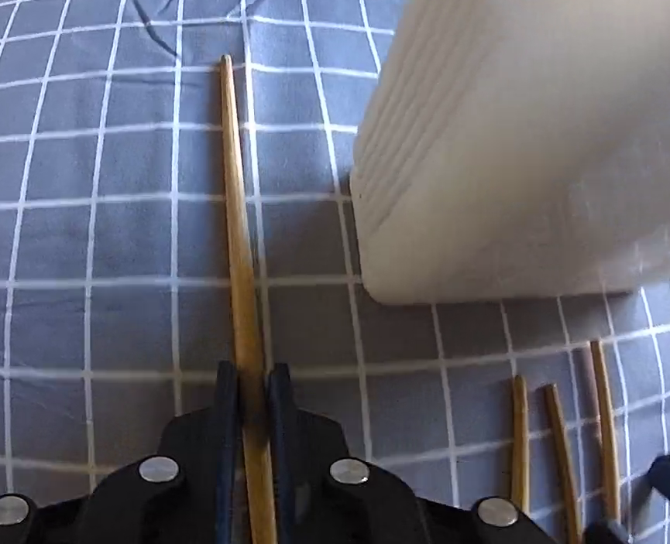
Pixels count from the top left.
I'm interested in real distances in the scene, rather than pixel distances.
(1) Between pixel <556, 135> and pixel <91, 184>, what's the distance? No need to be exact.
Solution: Roughly 13 cm in a straight line.
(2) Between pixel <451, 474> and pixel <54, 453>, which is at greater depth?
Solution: Pixel <451, 474> is further away.
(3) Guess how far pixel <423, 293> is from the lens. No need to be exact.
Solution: That's 13 cm.
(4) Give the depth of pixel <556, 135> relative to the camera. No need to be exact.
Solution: Estimated at 6 cm.
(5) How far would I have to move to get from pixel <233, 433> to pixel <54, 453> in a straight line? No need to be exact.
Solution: About 6 cm.
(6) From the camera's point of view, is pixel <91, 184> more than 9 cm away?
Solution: Yes.
